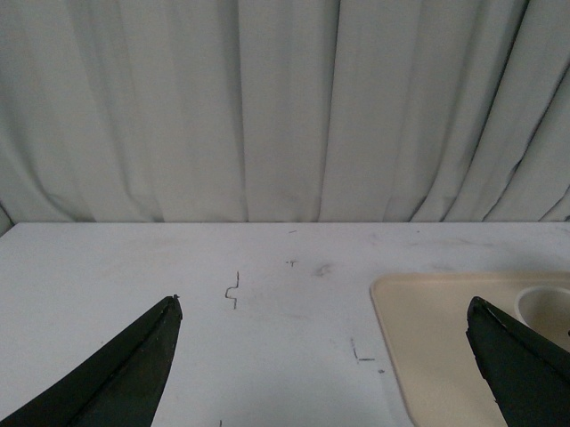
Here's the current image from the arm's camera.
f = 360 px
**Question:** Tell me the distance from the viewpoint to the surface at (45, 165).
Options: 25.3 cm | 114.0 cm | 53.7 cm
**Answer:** 53.7 cm

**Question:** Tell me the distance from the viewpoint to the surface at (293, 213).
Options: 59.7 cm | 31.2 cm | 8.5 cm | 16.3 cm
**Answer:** 59.7 cm

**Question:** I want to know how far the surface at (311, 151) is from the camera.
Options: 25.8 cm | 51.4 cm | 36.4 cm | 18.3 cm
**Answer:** 51.4 cm

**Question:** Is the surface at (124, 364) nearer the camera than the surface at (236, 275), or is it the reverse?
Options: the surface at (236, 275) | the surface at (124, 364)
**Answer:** the surface at (124, 364)

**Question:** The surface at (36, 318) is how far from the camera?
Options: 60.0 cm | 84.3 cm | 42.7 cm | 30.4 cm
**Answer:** 42.7 cm

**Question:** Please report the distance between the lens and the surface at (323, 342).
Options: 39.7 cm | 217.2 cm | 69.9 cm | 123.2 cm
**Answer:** 39.7 cm

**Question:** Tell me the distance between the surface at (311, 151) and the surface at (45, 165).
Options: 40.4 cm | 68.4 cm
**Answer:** 40.4 cm

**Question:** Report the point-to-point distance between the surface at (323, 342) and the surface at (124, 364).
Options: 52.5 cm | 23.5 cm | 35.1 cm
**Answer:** 35.1 cm

